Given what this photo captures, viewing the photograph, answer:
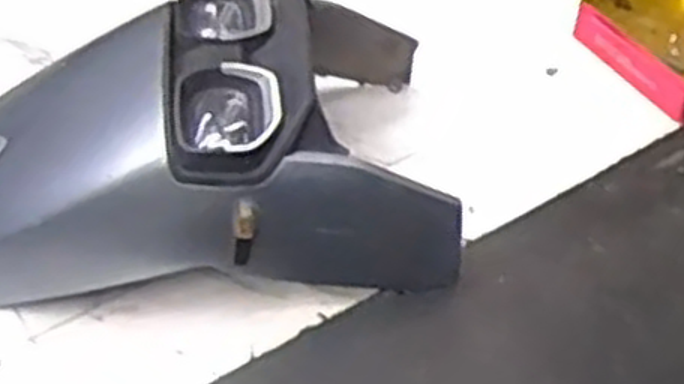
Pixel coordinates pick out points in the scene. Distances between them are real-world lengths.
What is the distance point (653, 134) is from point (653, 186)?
0.085m

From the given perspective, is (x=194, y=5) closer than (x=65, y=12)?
Yes

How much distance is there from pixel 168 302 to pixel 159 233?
0.082 metres

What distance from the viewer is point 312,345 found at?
1.170 m

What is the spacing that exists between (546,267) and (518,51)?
1.326ft

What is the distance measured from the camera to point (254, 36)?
120.8 cm

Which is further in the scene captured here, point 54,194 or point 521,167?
point 521,167

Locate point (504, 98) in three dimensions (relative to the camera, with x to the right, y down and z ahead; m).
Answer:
(0.229, -0.132, 1.459)

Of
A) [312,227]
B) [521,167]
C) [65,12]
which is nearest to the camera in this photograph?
[312,227]

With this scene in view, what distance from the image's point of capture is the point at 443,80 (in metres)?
1.477

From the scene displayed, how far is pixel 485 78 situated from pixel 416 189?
0.407m

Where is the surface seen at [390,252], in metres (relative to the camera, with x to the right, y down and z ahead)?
(0.055, 0.068, 1.177)

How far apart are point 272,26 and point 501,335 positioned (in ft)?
1.453

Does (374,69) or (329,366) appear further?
(374,69)

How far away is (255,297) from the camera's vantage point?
1169 mm

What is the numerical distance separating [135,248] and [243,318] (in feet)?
0.459

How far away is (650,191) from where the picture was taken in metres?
1.341

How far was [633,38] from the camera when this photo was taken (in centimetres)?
146.7

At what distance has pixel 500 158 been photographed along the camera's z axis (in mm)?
1375

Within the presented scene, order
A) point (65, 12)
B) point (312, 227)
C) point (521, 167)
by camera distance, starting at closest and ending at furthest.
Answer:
1. point (312, 227)
2. point (521, 167)
3. point (65, 12)

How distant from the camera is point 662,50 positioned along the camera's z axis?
148.0 cm

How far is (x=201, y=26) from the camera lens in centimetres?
121.1

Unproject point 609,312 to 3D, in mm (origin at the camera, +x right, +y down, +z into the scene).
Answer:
(311, 141, 1206)
